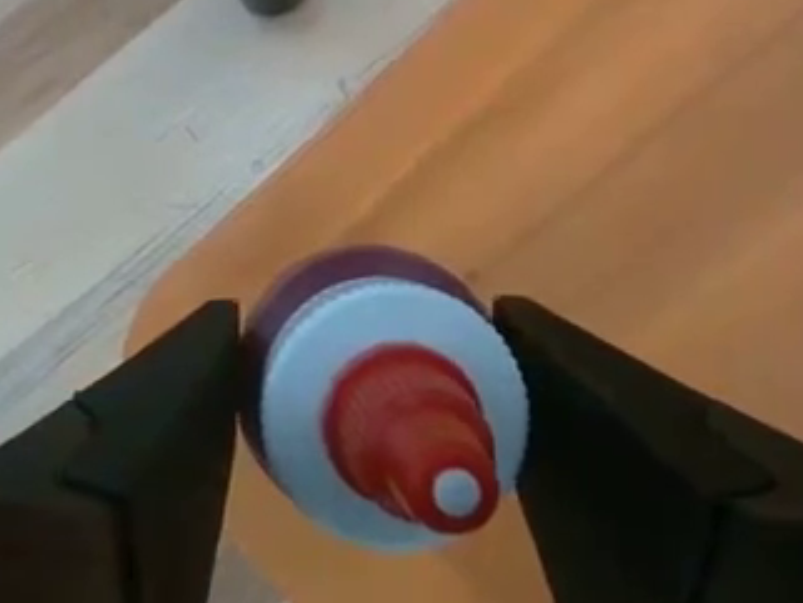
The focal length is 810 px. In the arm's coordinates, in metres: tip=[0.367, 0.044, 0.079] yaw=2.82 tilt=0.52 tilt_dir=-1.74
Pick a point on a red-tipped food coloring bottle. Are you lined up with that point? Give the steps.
Red-tipped food coloring bottle: pixel (381, 401)
Going straight down, the gripper lands at: (373, 340)
Offset right in the picture ≈ 0.001 m
Offset up in the picture ≈ -0.005 m
Picture right, in the arm's axes = (cos(yaw), sin(yaw)) = (cos(2.82), sin(2.82)) = (-0.949, 0.316)
Picture up, in the arm's axes = (-sin(yaw), cos(yaw)) = (-0.316, -0.949)
Move = offset right × picture right + offset up × picture up = 0.001 × (-0.949, 0.316) + (-0.005) × (-0.316, -0.949) = (0.001, 0.005) m
Goal = tip + move = (0.367, 0.044) + (0.001, 0.005) = (0.368, 0.049) m
Length of the move = √(0.001² + 0.005²) = 0.005 m
Lined up (within 0.02 m)? 0.005 < 0.02, so yes
